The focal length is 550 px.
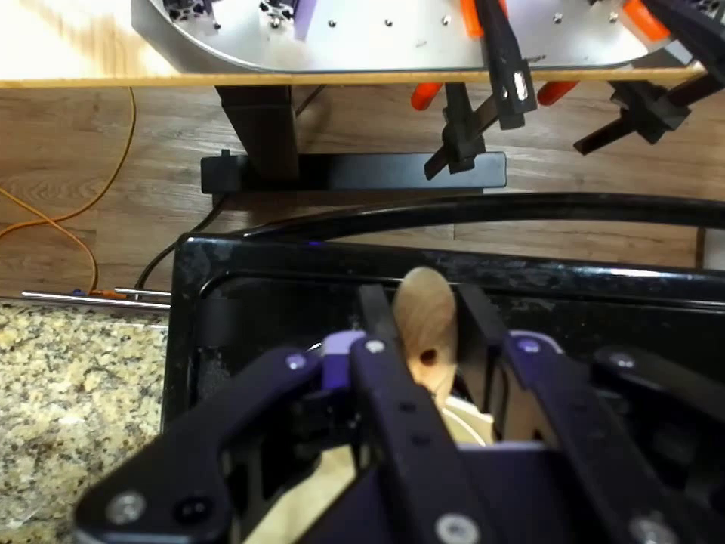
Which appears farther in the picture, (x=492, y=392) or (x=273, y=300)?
(x=273, y=300)

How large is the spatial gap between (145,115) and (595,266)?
1.145 meters

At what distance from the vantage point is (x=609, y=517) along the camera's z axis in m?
0.074

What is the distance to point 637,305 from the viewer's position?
1.286 feet

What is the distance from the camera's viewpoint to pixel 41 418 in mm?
403

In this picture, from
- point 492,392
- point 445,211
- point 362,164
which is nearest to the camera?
point 492,392

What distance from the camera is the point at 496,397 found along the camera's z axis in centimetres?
13.5

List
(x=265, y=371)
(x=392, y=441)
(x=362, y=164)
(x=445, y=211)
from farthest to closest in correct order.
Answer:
(x=362, y=164) > (x=445, y=211) > (x=265, y=371) > (x=392, y=441)

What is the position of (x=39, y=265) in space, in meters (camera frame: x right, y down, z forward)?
(-0.744, -0.015, 1.229)

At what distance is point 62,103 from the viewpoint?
4.044 ft

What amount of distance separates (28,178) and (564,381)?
54.93 inches

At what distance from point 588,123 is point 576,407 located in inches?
55.26

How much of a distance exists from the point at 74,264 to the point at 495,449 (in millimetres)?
1331

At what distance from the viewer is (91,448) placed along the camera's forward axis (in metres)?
0.406

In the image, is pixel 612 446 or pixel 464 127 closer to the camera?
pixel 612 446

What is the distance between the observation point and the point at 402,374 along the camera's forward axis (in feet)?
0.359

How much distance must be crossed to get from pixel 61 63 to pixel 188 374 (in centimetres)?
23.7

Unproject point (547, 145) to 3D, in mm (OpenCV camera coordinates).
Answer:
(434, -300, 1345)

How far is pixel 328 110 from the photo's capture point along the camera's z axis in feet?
4.227

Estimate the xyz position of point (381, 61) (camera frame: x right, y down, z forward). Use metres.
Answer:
(0.012, -0.148, 0.392)

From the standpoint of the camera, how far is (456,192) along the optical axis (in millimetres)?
1241

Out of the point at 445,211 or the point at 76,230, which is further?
the point at 76,230

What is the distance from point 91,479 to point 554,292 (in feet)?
1.195
